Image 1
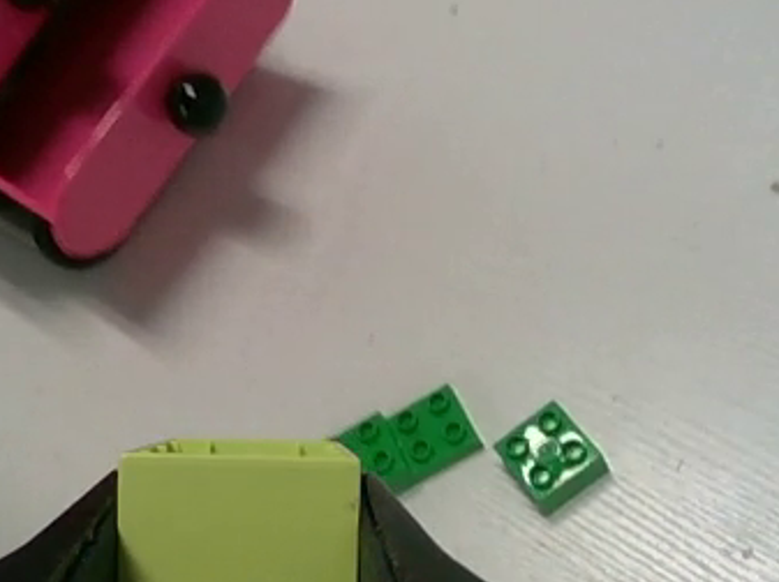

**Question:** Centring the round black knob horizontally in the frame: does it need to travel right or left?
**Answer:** right

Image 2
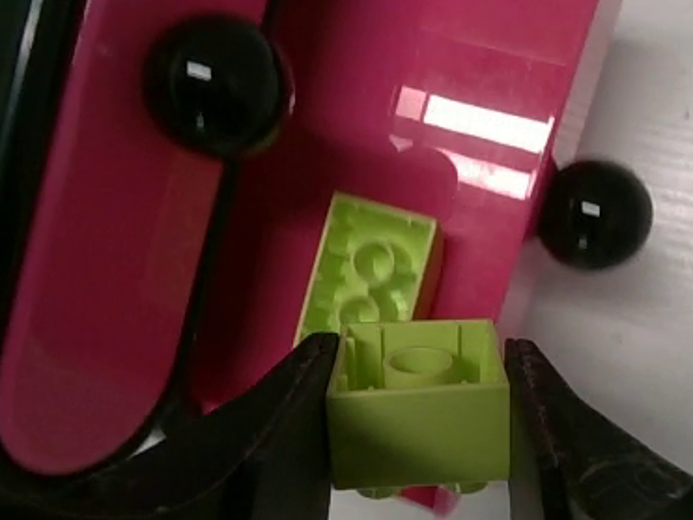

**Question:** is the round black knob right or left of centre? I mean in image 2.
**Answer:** right

